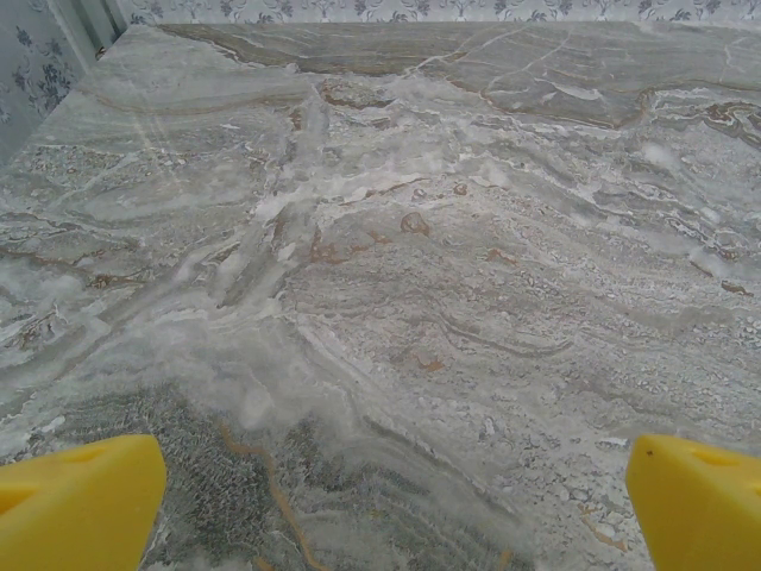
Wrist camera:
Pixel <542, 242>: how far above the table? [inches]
0.0 inches
